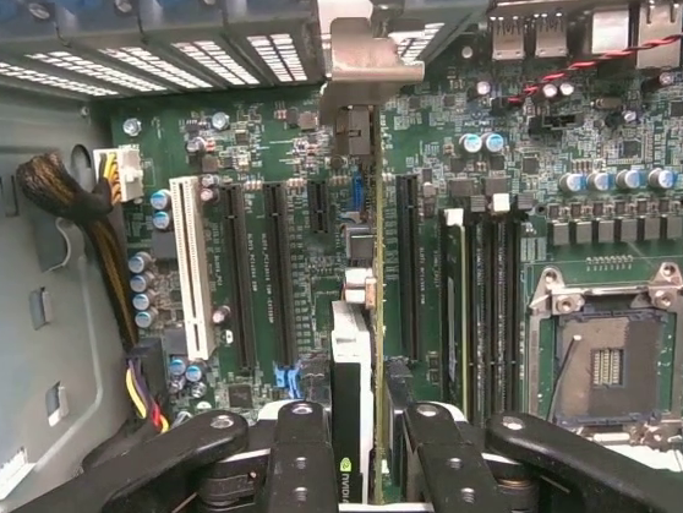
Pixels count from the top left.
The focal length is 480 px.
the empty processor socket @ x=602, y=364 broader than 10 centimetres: no
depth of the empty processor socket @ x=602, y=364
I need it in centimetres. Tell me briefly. About 23.5 centimetres.
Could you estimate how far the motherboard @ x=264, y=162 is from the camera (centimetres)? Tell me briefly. 22.7 centimetres or so.
